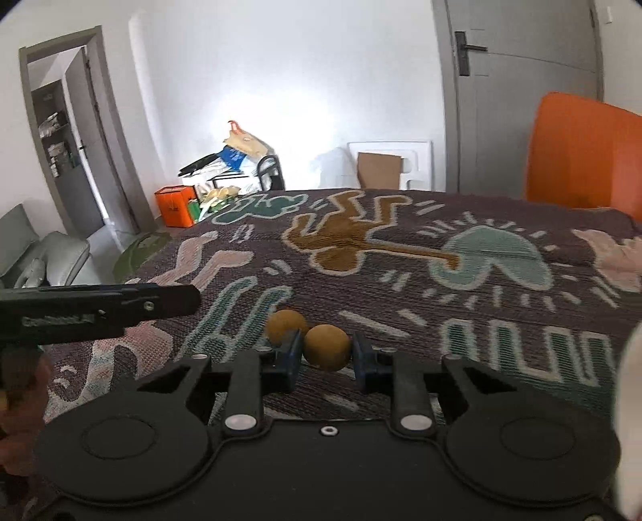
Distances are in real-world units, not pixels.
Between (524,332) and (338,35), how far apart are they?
1.625 m

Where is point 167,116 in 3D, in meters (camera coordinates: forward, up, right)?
(1.909, 1.173, -1.287)

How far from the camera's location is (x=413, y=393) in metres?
0.069

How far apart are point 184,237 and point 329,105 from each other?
1.402 m

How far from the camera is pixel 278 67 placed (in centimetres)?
143.8

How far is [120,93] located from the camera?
1.732 m

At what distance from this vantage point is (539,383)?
0.455ft

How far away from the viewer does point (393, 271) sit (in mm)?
255

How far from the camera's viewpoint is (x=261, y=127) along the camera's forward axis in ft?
5.631

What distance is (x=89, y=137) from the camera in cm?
197.5

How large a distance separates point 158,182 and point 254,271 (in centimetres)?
259.4

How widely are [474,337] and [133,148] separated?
2767 millimetres

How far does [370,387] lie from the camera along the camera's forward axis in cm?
8.9

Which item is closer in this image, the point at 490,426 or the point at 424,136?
the point at 490,426

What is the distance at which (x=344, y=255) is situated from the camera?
0.930 ft

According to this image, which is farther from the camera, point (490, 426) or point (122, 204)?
point (122, 204)

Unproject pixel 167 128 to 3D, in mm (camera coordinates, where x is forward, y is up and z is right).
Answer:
(1979, 1101, -1311)

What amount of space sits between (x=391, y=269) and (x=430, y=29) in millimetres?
1441

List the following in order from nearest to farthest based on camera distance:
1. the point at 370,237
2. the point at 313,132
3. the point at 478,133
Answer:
1. the point at 370,237
2. the point at 478,133
3. the point at 313,132

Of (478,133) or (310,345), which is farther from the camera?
(478,133)

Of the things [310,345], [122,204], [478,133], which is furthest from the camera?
[122,204]

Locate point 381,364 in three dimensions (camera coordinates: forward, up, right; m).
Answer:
(0.096, -0.034, 0.017)

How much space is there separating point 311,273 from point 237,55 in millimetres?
1848
